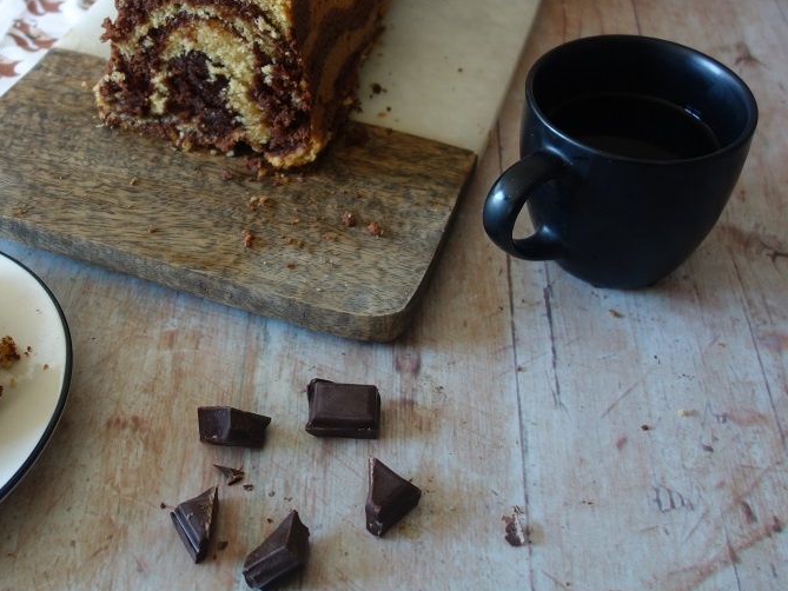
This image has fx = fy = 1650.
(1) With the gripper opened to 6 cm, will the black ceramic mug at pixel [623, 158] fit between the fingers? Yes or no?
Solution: no
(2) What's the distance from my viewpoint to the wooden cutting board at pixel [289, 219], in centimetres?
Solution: I'd say 70.4 cm.
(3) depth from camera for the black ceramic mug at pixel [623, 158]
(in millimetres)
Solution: 619 mm or so.
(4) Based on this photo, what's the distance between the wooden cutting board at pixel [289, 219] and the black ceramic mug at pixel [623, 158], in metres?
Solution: 0.155 m or so.
